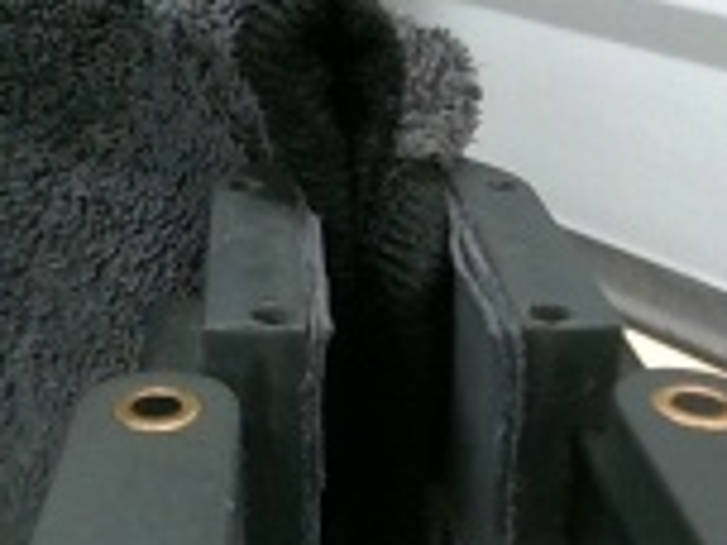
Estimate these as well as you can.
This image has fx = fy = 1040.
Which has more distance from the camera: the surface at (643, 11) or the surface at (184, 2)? the surface at (643, 11)
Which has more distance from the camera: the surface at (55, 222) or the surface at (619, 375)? the surface at (55, 222)
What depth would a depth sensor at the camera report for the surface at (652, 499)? 67 mm
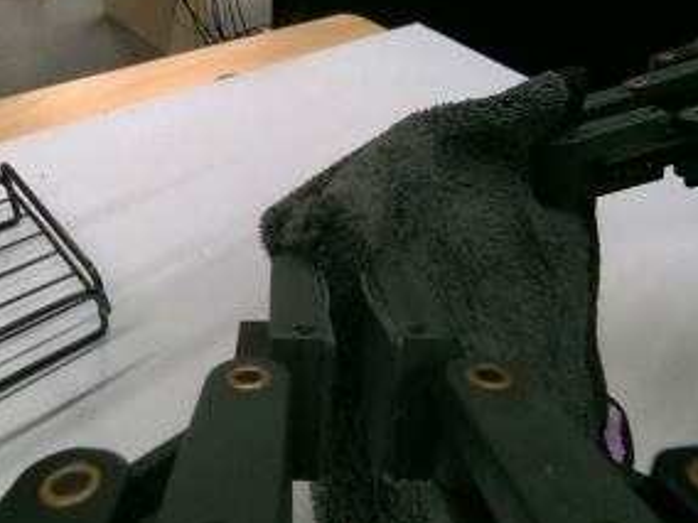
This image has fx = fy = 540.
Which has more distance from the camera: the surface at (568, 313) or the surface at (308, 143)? the surface at (308, 143)
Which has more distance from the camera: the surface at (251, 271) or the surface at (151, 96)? the surface at (151, 96)
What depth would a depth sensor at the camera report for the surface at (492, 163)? 177 mm
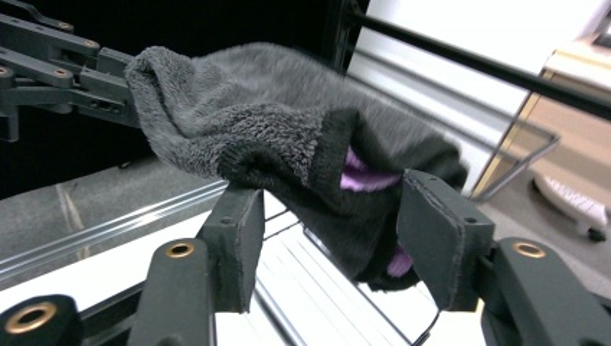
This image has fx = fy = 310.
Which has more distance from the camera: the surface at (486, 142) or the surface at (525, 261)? the surface at (486, 142)
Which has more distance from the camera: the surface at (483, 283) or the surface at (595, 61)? the surface at (595, 61)
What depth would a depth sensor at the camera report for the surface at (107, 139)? 1188 mm
